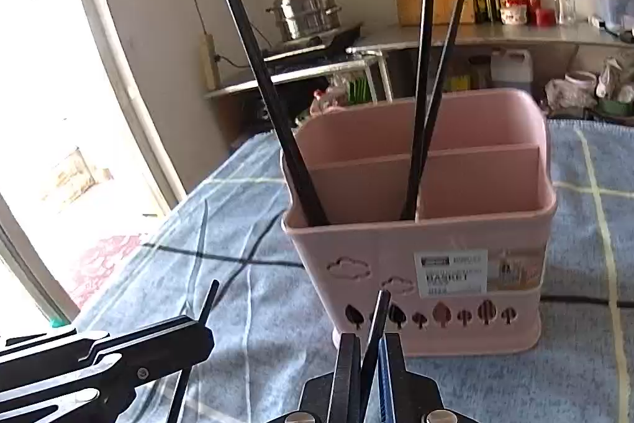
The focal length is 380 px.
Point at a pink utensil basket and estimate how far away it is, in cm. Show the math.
Location: (462, 271)
Endpoints: (293, 241), (553, 215)
Apparent size = sqrt((553 - 293)^2 + (241 - 215)^2) = 261 px
Physical size: about 13.4 cm
Distance from the camera = focal length * physical size / apparent size = 380 * 13.4 / 261 = 19.5 cm
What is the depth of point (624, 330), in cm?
21.4
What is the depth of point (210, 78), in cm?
131.7
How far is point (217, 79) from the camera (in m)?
1.341
